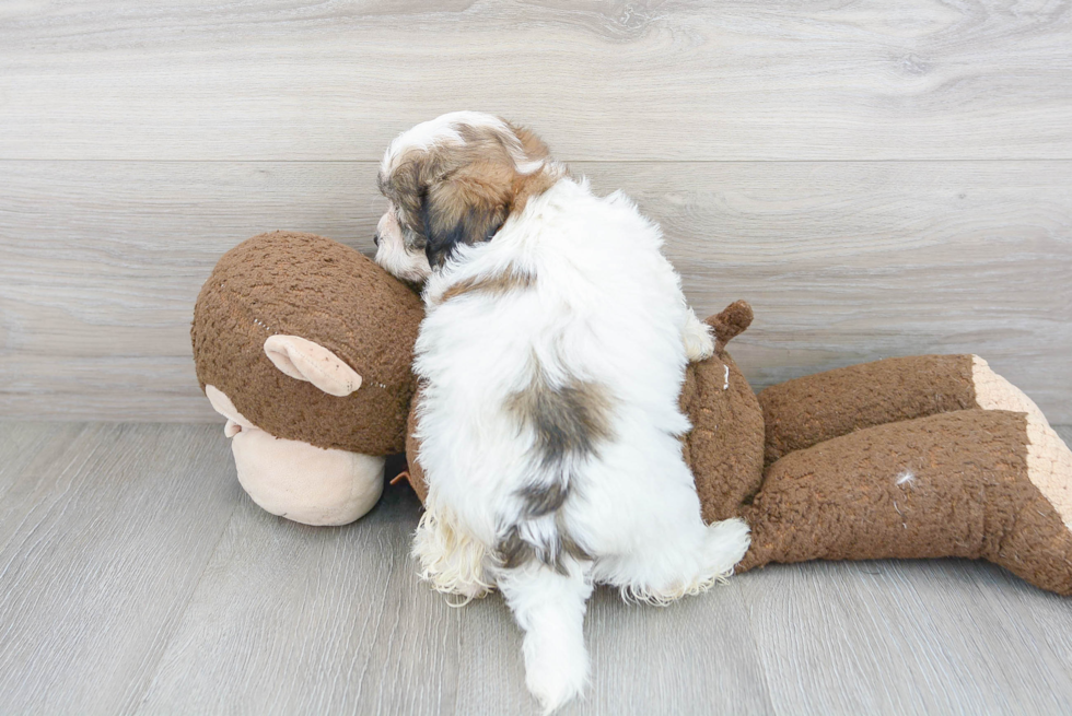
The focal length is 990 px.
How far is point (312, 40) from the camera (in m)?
0.625
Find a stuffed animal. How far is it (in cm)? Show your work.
Position in the image: (306, 372)
Edge pixels: (284, 234), (333, 523)
Span in the image = sqrt((333 - 284)**2 + (523 - 234)**2) = 293 px
Physical span ~ 17.5 cm
Depth = focal length * physical span / span in the image = 990 * 17.5 / 293 = 59.1 cm
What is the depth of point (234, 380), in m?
0.591
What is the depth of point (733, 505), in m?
0.586
